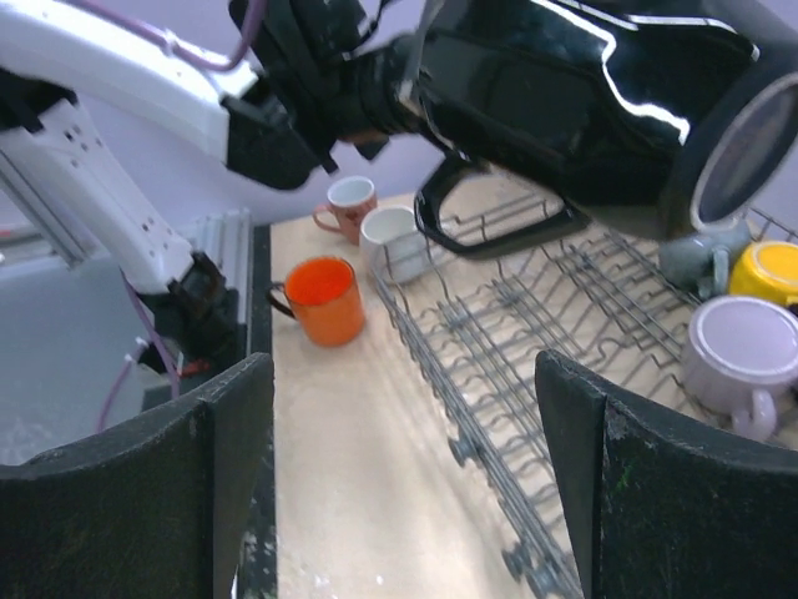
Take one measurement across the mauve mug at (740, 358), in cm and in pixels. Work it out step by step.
Physical size ≈ 12.0 cm
Opposite edges: (722, 413), (760, 300)
Size in pixels = √((760 − 722)² + (413 − 300)²) = 119 px
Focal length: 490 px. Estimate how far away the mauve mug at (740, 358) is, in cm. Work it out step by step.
Distance from the camera = focal length × physical size / size in pixels = 490 × 12.0 / 119 = 49.4 cm
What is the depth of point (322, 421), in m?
0.573
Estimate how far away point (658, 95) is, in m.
0.135
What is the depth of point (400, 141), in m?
0.808
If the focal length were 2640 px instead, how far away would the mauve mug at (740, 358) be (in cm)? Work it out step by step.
Distance from the camera = focal length × physical size / size in pixels = 2640 × 12.0 / 119 = 266.2 cm
